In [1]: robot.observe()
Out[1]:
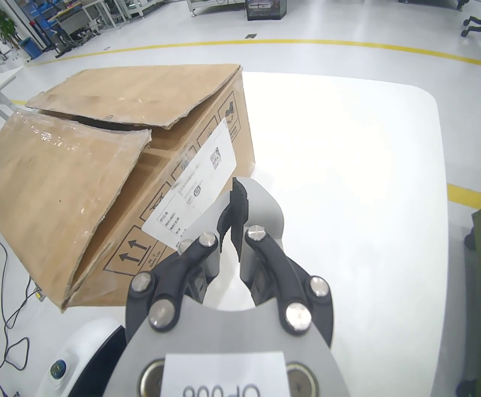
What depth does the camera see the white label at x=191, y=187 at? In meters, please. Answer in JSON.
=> {"estimate_m": 0.165}
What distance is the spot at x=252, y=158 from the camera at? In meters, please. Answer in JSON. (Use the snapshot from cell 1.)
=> {"estimate_m": 0.279}
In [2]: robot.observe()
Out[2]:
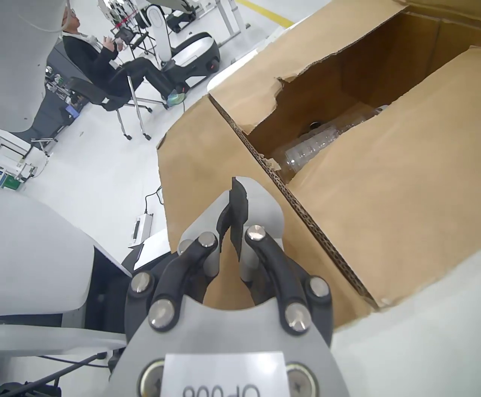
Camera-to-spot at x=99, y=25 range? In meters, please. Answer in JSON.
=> {"estimate_m": 3.590}
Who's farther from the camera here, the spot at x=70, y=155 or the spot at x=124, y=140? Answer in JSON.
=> {"estimate": "spot at x=70, y=155"}
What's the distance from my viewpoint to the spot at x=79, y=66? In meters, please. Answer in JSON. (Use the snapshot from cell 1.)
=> {"estimate_m": 2.762}
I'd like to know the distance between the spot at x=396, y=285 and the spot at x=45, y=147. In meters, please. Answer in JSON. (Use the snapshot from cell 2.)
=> {"estimate_m": 5.748}
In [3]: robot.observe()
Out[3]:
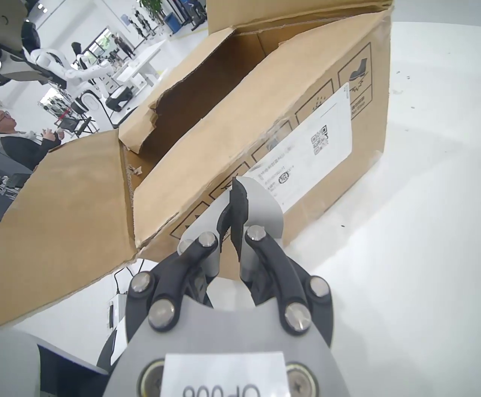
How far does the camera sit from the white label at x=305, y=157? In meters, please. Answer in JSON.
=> {"estimate_m": 0.145}
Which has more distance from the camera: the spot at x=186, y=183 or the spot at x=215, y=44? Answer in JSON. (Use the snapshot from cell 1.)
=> {"estimate": "spot at x=215, y=44"}
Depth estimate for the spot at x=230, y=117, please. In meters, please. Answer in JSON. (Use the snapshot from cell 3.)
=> {"estimate_m": 0.144}
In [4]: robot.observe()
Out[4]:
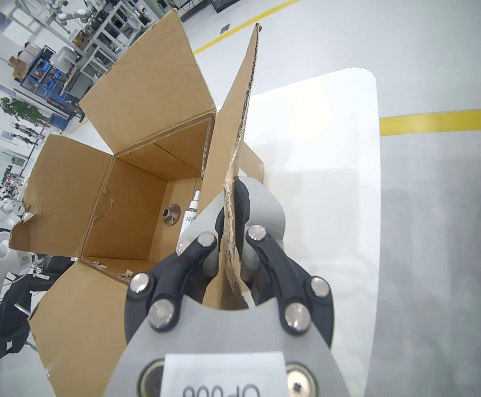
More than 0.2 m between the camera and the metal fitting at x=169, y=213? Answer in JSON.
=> {"estimate": true}
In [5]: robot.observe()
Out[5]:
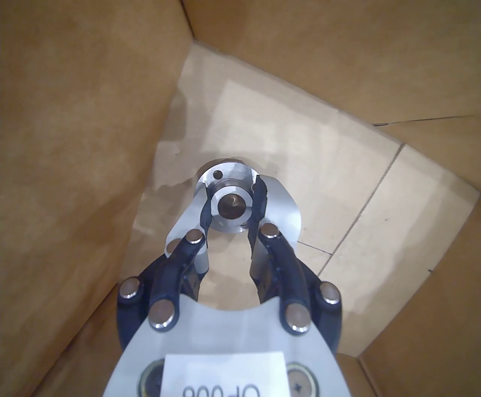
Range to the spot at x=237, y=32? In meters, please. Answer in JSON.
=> {"estimate_m": 0.094}
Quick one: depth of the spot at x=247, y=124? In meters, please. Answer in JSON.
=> {"estimate_m": 0.135}
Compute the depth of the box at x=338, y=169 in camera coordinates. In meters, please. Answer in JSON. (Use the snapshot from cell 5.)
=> {"estimate_m": 0.142}
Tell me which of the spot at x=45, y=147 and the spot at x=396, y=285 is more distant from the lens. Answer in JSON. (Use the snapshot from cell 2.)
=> {"estimate": "spot at x=45, y=147"}
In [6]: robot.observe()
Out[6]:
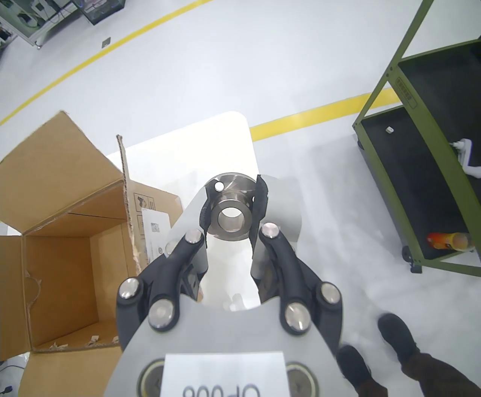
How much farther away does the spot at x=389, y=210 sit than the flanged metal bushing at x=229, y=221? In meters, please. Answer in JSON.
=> {"estimate_m": 0.667}
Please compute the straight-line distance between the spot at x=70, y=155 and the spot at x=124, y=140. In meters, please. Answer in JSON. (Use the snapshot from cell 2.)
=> {"estimate_m": 1.514}
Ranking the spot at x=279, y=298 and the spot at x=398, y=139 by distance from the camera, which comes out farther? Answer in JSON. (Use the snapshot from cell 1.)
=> {"estimate": "spot at x=398, y=139"}
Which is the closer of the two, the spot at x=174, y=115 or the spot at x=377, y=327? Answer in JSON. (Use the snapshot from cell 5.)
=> {"estimate": "spot at x=174, y=115"}
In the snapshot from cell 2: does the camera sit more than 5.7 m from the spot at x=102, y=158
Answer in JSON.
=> {"estimate": false}
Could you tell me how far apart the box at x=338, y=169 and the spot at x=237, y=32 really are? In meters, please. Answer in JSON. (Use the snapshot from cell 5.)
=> {"estimate_m": 0.118}
